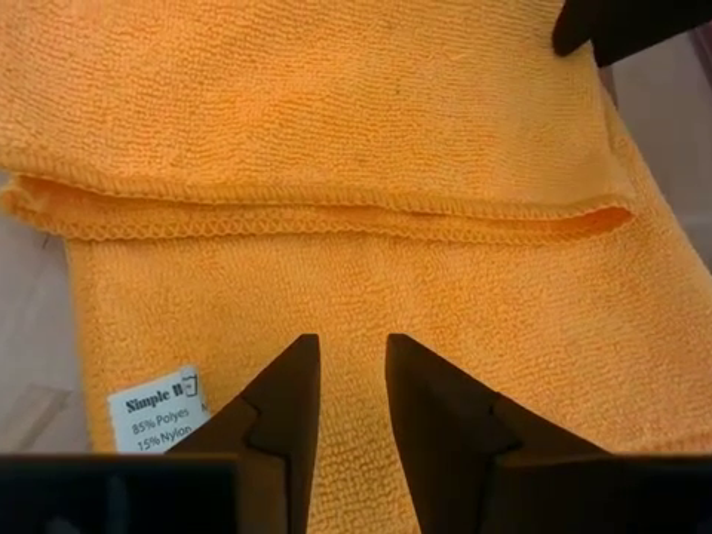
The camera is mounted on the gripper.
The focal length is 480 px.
[request] Report the depth value at the white label at 162,416. Answer in mm. A rough figure will do.
[reply] about 112 mm
[request] Is the spot at pixel 438,467 further back in the scene than the spot at pixel 705,331? True or false?
[reply] false
[request] Distance, the spot at pixel 677,295 to the white label at 162,416 (mm)? A rough figure will do.
[reply] about 151 mm
